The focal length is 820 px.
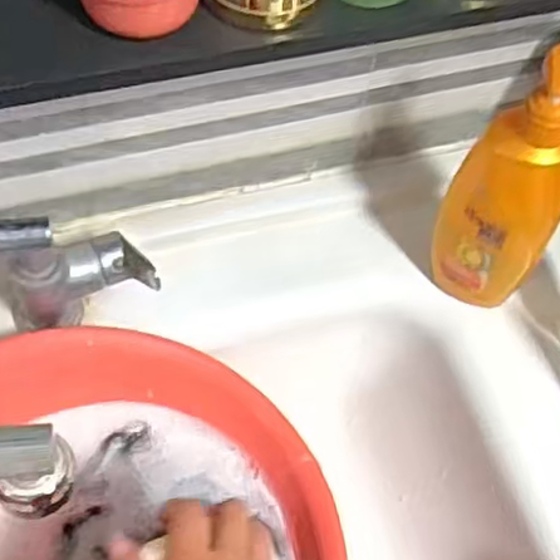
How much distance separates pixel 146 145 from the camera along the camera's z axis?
66.7 cm

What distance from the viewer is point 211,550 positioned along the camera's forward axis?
479 millimetres

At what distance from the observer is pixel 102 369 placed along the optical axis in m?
0.705

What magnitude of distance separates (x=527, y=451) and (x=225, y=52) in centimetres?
41.4

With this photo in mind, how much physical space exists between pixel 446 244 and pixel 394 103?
138mm

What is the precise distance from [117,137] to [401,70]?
0.782 ft

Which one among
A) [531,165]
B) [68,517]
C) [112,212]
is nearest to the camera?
[531,165]

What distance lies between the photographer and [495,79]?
2.429ft

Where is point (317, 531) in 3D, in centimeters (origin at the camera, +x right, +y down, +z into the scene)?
(2.9, 20.1, 65.9)

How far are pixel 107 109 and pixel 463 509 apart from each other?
0.452 m

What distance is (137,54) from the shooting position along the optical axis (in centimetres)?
51.0

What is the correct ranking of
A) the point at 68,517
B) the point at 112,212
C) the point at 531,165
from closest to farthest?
the point at 531,165 < the point at 68,517 < the point at 112,212

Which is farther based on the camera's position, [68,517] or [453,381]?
[453,381]

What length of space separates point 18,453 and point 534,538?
426 mm

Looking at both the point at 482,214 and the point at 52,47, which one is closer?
the point at 52,47

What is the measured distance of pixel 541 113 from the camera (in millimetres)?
558

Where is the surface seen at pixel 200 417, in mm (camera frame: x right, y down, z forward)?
(-70, 121, 720)

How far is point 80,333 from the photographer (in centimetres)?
69.5

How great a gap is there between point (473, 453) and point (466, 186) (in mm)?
237

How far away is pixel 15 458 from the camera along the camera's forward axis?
1.447 ft

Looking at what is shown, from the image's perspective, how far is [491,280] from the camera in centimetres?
69.2

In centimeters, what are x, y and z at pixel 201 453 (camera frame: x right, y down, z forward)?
(-6.8, 15.0, 70.9)

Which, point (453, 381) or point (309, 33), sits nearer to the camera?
point (309, 33)
